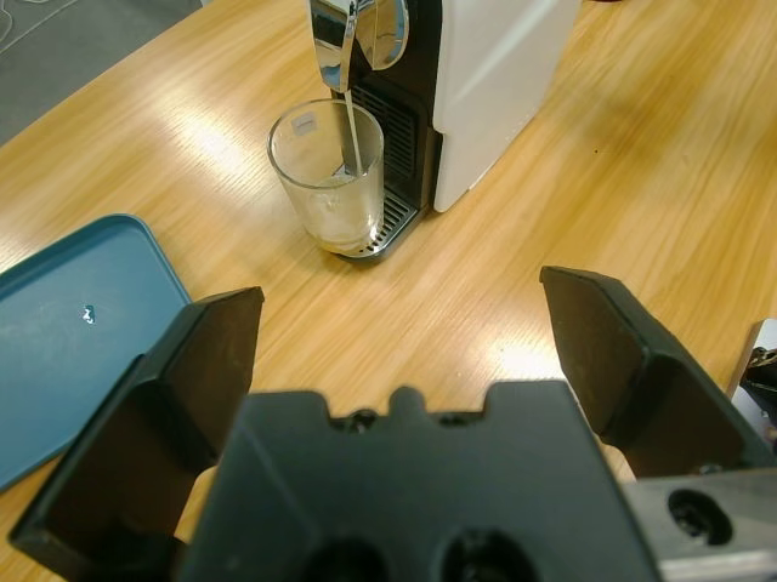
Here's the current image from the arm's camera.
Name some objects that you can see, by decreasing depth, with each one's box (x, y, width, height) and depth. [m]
clear glass cup: [267, 99, 117, 157]; 0.296 m
blue tray: [0, 215, 189, 276]; 0.295 m
white coffee machine: [310, 0, 269, 259]; 0.200 m

